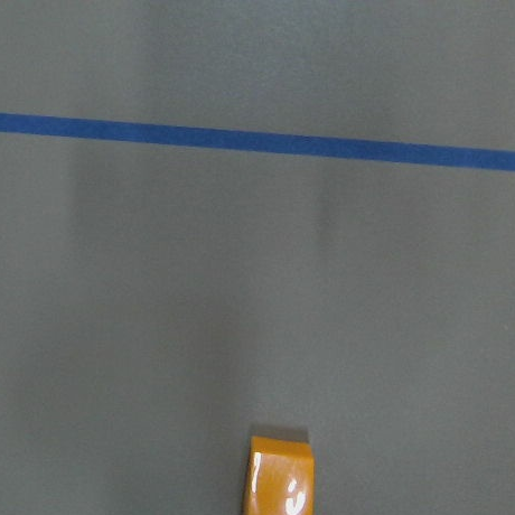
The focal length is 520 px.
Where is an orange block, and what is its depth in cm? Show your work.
Position in the image: (279, 481)
Endpoints: (245, 486), (312, 490)
Apparent span = √((312 - 245)² + (490 - 486)²) = 67 px
Actual span ≈ 3.3 cm
Distance = focal length × actual span / apparent span = 520 × 3.3 / 67 = 25.6 cm
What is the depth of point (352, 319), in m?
0.28
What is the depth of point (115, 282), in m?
0.28
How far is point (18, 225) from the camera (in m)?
0.28
